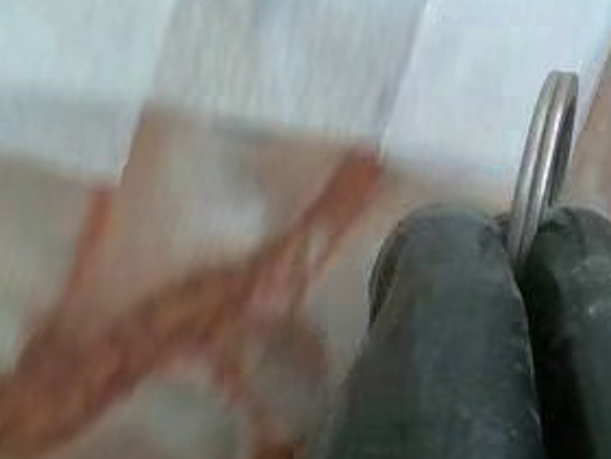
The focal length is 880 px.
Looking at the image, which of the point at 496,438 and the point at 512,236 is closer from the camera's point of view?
the point at 496,438

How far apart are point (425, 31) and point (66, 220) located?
55 millimetres

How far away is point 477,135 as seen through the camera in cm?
13.5

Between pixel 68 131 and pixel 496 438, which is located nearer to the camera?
pixel 496 438

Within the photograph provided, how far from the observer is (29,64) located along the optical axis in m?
0.105

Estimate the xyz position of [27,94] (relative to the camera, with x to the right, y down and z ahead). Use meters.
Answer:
(-0.032, -0.016, 0.106)

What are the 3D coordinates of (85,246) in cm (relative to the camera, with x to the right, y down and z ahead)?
(-2.7, 0.2, 11.6)

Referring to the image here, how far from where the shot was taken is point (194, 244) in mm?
122

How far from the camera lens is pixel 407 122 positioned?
0.129m

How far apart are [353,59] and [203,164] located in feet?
0.082

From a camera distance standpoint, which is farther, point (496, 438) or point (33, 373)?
point (33, 373)

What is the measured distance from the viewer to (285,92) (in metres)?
0.119

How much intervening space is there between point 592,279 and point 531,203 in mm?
43

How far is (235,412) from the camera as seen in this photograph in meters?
0.136

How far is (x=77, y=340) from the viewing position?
0.121 metres

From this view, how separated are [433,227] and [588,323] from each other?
0.099 feet

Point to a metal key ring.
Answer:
(546,144)

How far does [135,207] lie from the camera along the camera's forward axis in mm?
116
